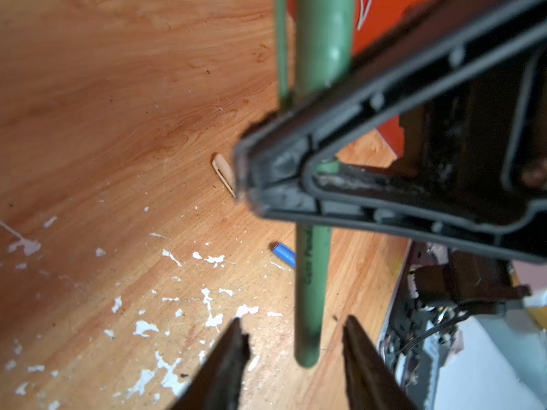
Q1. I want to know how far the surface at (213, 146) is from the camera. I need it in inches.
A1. 11.8 inches

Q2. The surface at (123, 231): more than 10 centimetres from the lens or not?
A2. yep

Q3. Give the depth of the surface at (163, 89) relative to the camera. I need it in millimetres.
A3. 292 millimetres

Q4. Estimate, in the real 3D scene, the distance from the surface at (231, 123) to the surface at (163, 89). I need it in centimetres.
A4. 8.9 centimetres

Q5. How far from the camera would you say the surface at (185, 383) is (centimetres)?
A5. 6.8 centimetres

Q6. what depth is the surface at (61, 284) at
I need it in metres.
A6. 0.197 metres

